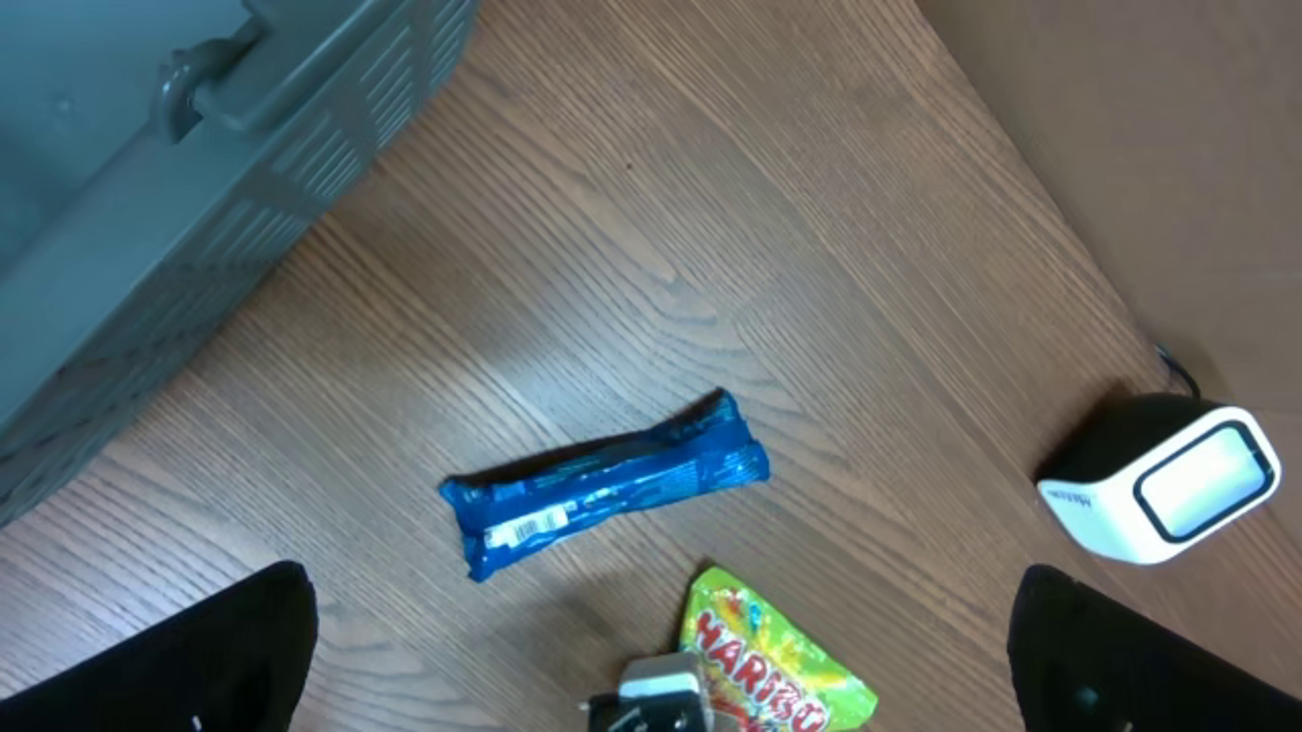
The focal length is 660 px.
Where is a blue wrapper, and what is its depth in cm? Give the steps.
Location: (698, 456)
Edges: (462, 531), (748, 428)
Apparent size = sqrt((748 - 462)^2 + (531 - 428)^2) = 304 px
Actual size: about 18.2 cm
Distance from the camera = focal length * actual size / apparent size = 660 * 18.2 / 304 = 39.5 cm
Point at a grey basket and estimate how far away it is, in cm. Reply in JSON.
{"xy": [147, 240], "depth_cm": 16.2}
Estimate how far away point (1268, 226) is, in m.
0.400
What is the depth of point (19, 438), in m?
0.183
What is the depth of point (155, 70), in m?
0.335
